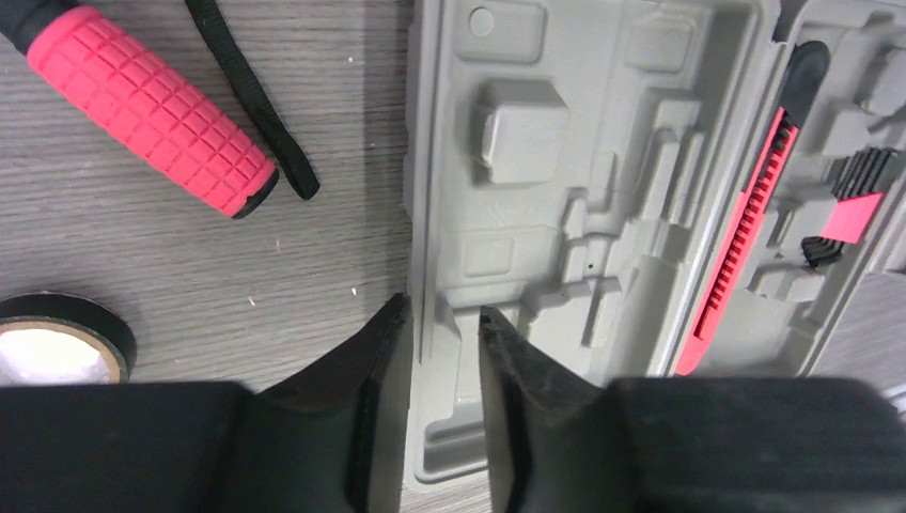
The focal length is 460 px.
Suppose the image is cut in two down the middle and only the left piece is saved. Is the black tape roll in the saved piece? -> Yes
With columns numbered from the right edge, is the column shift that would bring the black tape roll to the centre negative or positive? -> Negative
